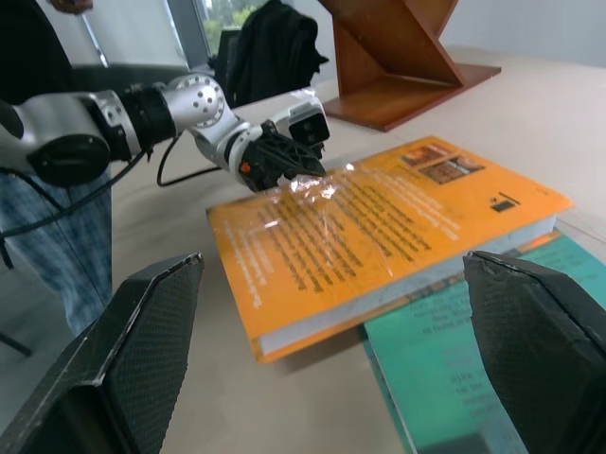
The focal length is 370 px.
What is the distance between the camera and the teal book at pixel (447, 410)? (Unit: centimetres) Reply in plain English.
18.2 centimeters.
Along its longest axis, how long is the orange-yellow book at pixel (320, 253)? (Unit: centimetres) Reply in plain English.
Probably 22.7 centimeters.
Tell me how far it is between the orange-yellow book at pixel (320, 253) and the teal book at pixel (447, 410). (Unit: centimetres) Reply in plain English.
Straight line: 11.6 centimeters.
